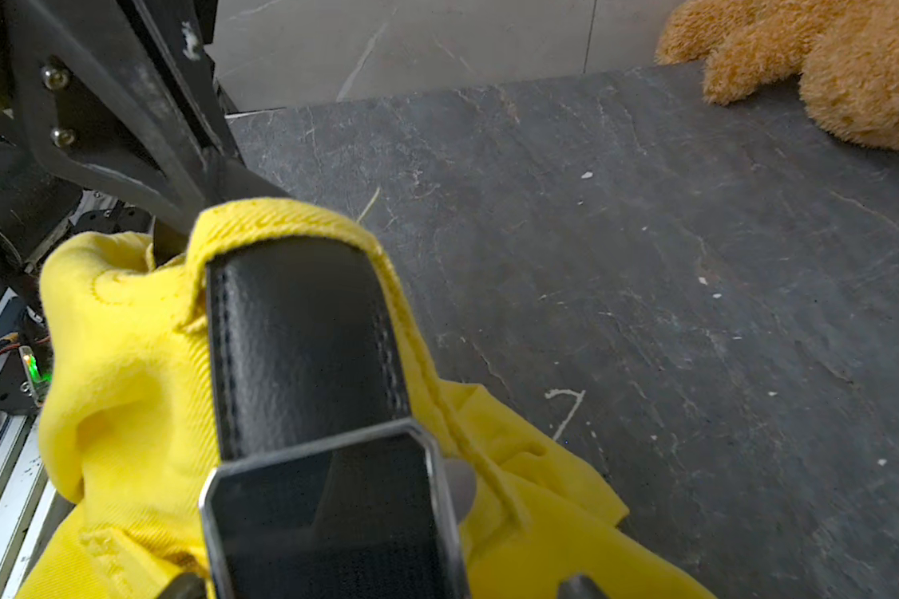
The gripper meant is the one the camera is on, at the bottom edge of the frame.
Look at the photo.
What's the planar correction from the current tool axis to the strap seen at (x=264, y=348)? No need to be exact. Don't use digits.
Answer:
left by two centimetres, up by four centimetres
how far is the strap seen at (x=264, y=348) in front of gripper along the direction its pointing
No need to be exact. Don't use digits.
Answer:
two centimetres
